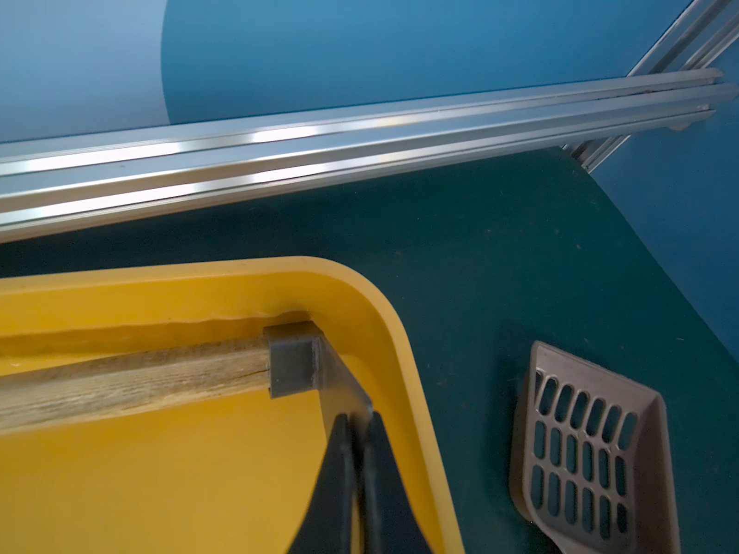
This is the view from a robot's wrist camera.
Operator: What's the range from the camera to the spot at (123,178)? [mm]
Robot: 160
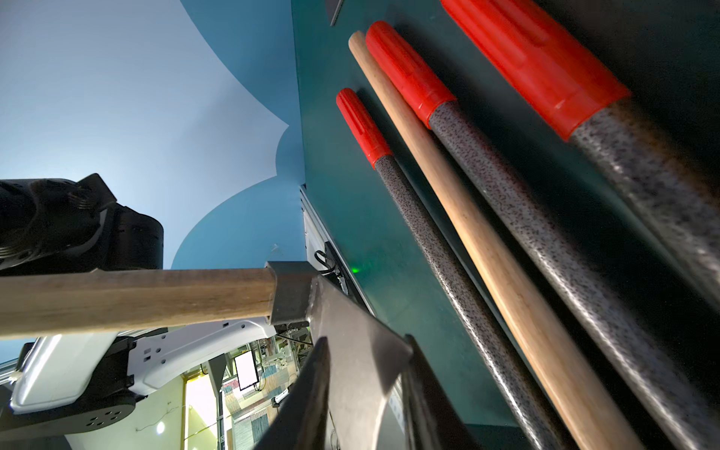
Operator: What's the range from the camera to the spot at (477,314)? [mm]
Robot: 171
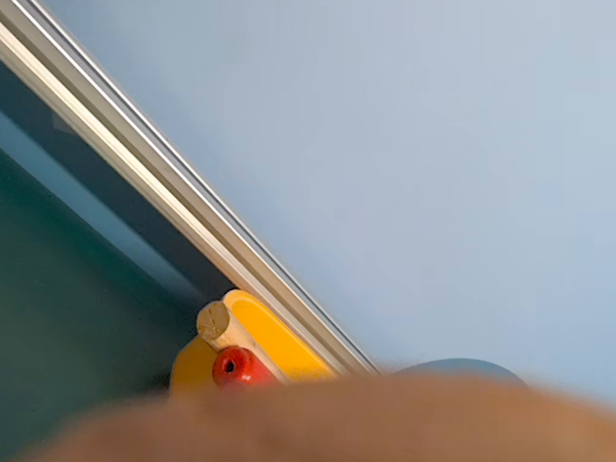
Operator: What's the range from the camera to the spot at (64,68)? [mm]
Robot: 364
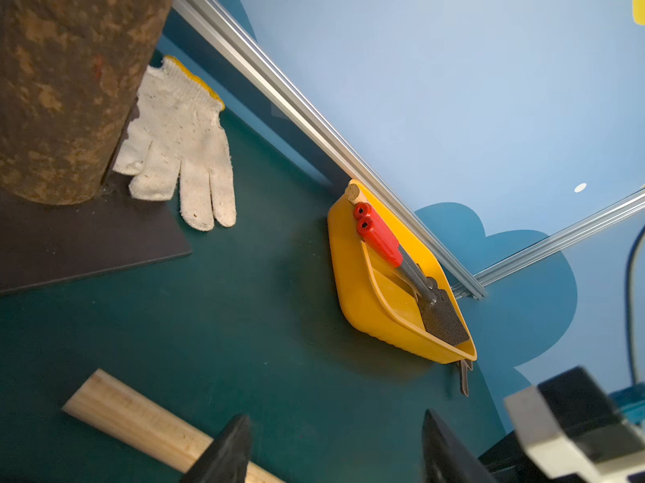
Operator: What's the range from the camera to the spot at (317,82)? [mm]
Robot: 412
